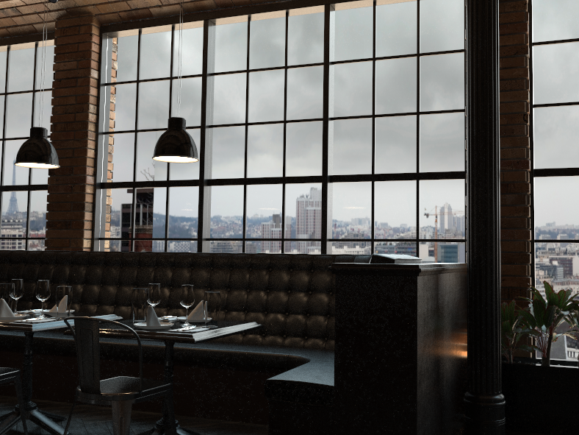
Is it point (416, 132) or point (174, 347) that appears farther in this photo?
point (416, 132)

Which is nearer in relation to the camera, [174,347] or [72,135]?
[174,347]

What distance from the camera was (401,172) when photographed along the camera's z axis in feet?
18.0

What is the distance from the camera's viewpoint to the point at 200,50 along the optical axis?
634 centimetres

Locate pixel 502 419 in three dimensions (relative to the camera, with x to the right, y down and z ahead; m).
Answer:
(1.28, 1.21, 3.87)

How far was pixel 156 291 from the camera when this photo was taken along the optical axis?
413cm

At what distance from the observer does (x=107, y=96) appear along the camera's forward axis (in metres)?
6.73

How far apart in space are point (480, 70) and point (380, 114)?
5.43 feet

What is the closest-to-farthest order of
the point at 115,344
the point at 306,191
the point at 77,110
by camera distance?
the point at 115,344 → the point at 306,191 → the point at 77,110

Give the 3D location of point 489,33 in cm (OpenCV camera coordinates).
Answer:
(125, -115, 400)

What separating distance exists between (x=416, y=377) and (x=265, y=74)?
3.66 m

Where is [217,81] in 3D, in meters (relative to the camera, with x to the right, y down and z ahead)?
(-0.69, -1.30, 6.25)

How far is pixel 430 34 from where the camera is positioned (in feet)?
18.0

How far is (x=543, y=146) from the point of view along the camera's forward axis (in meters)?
5.07

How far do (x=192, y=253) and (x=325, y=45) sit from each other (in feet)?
7.09

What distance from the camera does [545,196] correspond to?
198 inches

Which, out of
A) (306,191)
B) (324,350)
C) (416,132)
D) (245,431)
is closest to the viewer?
(245,431)

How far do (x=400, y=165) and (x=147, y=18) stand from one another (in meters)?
3.00

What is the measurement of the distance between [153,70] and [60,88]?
1.00 metres

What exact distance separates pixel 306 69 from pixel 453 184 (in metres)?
1.70

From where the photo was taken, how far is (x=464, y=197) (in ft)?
17.3

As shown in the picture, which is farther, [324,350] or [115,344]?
[115,344]

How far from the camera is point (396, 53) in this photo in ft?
18.3
